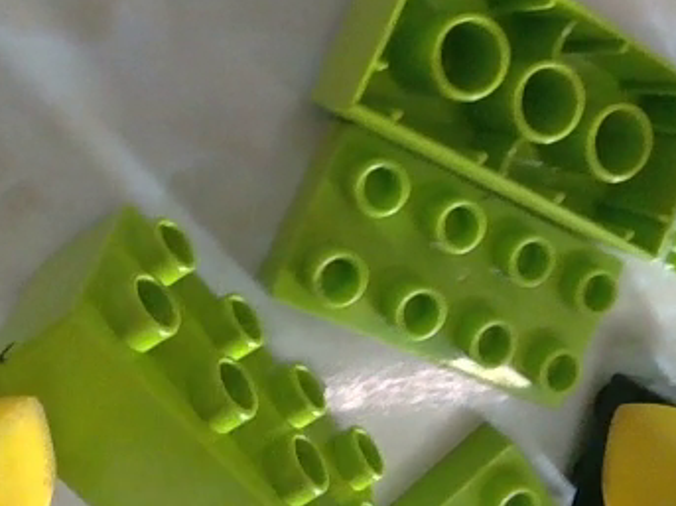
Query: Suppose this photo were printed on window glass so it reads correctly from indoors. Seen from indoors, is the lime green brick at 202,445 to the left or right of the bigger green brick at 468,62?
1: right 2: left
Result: 2
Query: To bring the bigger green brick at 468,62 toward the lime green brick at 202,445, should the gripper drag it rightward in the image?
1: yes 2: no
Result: 2
